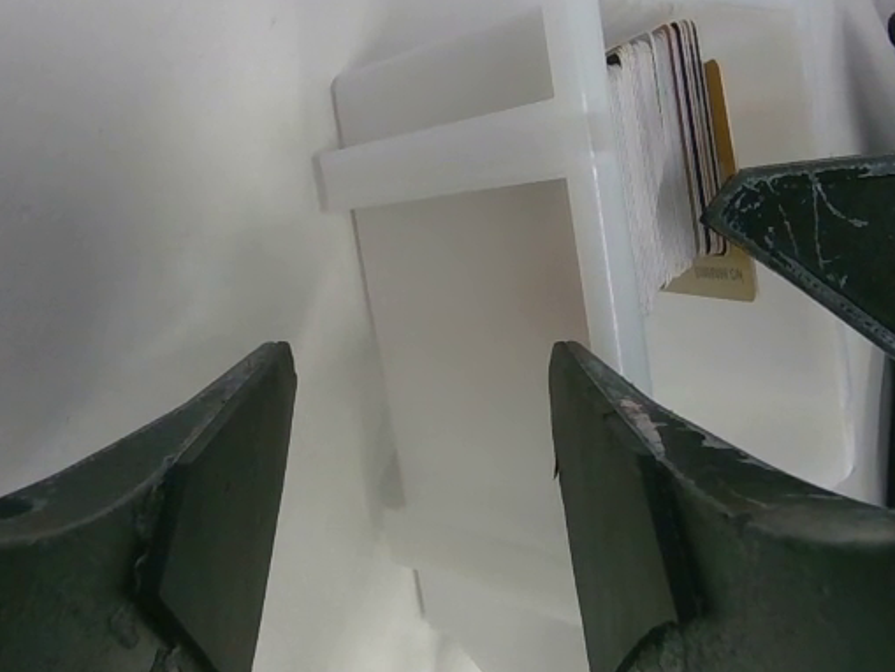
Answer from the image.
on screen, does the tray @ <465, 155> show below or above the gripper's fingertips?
The tray @ <465, 155> appears above the gripper's fingertips in the shot.
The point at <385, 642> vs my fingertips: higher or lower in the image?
The point at <385, 642> is lower in the image.
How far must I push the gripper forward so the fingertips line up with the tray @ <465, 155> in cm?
Estimated 3.3 cm.
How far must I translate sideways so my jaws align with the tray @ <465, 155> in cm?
Should be 0.9 cm right.
